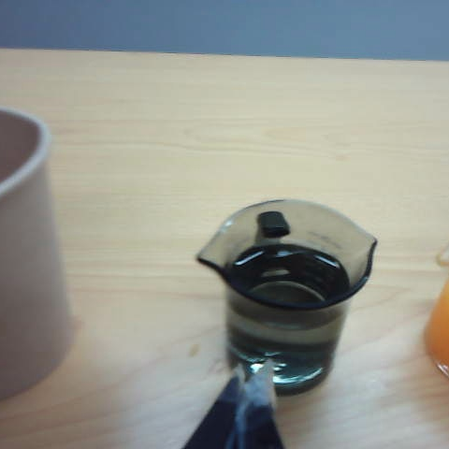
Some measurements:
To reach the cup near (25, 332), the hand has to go left.
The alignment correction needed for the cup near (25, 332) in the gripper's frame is 8.3cm to the left and 2.8cm down.
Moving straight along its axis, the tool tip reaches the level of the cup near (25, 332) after 4.9cm.
